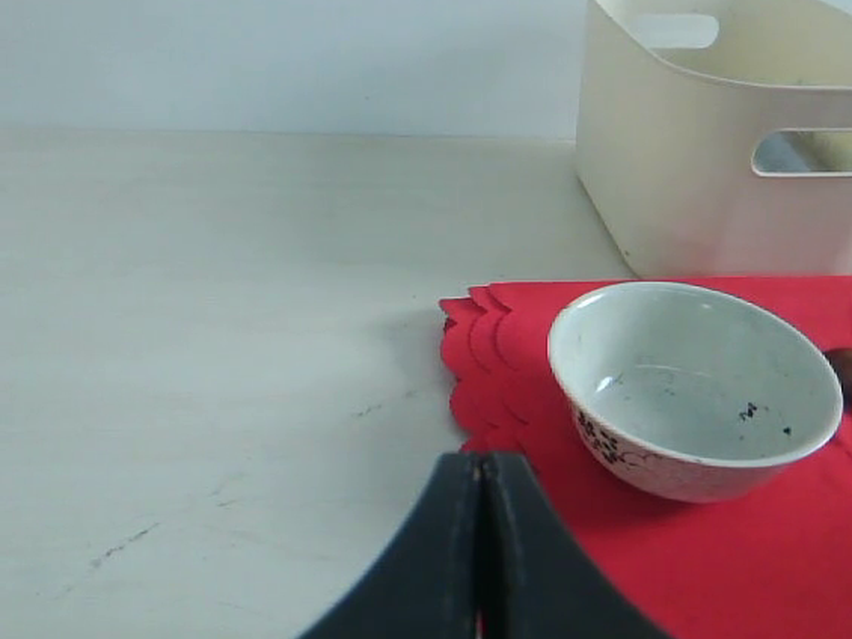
Operator: Could you work out how far sideways the hand has to go to line up with the red cloth seen at (816, 587)? [cm] Tell me briefly.
Robot: About 12.7 centimeters to the right.
Operator: how far away is the red cloth seen at (816, 587) from the camera in this shot
[cm] Answer in a sentence.
Robot: I'd say 28.7 centimeters.
Operator: Looking through the wrist camera, do I go up or down to face the red cloth seen at (816, 587) head-on? Tell me briefly.
Robot: Down, in the image.
